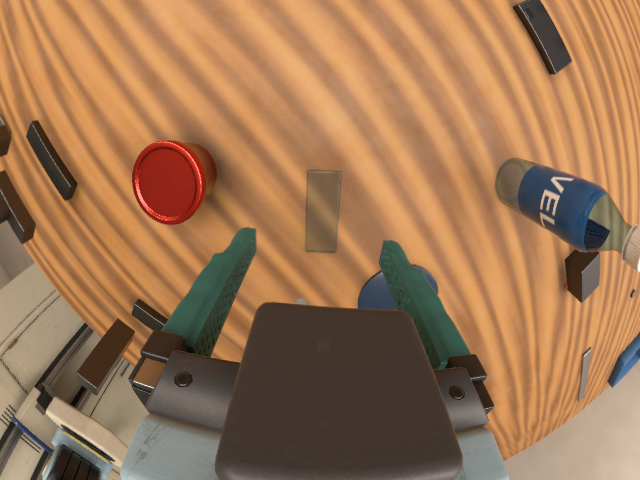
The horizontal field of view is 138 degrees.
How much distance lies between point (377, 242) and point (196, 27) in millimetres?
288

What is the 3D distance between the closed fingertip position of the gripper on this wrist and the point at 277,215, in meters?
0.103

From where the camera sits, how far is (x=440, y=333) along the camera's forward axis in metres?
0.088

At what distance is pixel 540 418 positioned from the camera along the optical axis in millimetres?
565

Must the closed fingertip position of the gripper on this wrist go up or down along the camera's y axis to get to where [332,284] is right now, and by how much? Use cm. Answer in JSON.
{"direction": "down", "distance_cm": 4.6}

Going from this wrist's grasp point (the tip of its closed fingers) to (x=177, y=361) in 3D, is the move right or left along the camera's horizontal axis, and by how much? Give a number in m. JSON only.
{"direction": "left", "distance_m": 0.035}

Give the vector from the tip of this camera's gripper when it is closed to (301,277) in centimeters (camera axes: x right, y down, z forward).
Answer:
(-2.0, 3.7, 12.0)

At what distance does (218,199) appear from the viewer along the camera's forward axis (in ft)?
0.823

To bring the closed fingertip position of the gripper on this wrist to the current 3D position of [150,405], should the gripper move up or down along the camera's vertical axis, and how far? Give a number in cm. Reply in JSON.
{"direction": "down", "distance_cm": 3.2}

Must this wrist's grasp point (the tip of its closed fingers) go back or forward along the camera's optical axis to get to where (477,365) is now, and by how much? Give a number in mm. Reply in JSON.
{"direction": "back", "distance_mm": 97}

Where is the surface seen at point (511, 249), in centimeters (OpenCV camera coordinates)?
(24.2, 1.2, 27.4)

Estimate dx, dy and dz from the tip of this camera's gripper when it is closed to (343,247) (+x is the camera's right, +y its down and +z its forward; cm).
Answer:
(2.5, 0.4, 10.4)

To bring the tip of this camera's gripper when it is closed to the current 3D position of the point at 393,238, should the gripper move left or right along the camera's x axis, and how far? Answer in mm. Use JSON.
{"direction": "right", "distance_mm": 77}

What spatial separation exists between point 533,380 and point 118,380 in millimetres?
1223

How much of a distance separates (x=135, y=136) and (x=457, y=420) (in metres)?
0.325

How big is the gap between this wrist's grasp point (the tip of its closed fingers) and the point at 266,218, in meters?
0.108

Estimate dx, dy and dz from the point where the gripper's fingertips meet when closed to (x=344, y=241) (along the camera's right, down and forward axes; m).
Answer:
(0.026, -0.002, 0.101)

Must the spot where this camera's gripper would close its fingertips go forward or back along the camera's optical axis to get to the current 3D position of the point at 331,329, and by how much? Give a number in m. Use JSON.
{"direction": "back", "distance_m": 0.125}

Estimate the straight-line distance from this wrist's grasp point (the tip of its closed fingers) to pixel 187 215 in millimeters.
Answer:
120

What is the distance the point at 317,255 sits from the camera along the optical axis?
0.277 metres
